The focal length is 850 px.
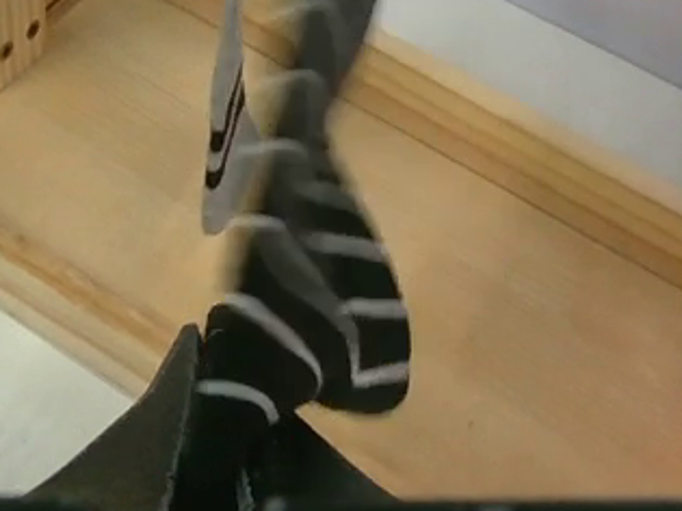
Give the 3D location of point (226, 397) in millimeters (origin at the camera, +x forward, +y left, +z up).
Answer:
(109, 15, -18)

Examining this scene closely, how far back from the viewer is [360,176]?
47.0 cm

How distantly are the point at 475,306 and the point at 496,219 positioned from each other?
0.193 feet

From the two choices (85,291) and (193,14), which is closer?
(85,291)

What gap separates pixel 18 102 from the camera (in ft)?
1.428

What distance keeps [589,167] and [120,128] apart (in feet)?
0.809

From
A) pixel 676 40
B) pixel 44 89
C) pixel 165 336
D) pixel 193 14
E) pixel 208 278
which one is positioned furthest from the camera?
pixel 676 40

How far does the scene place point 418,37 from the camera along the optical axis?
0.554 meters

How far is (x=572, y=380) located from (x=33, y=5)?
33.3cm

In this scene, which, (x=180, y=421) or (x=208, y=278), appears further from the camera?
(x=208, y=278)

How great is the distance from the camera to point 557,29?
0.595m

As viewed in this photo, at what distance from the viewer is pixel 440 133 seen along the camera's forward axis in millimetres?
482

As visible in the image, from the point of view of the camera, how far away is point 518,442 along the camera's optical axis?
1.342ft

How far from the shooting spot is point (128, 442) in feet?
0.305

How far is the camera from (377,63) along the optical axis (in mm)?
468

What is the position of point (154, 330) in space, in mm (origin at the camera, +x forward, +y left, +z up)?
(339, 76, -30)

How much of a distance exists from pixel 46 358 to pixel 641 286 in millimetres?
314

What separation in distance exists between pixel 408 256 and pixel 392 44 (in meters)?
0.117

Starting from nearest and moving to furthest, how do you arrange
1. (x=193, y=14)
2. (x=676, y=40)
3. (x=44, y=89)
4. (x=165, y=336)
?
(x=165, y=336)
(x=44, y=89)
(x=193, y=14)
(x=676, y=40)

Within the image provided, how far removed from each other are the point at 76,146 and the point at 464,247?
0.695ft

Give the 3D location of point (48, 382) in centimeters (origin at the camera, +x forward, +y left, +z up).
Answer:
(36.7, 13.0, -5.7)

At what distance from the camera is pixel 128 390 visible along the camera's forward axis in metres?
0.368

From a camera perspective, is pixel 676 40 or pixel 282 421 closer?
pixel 282 421
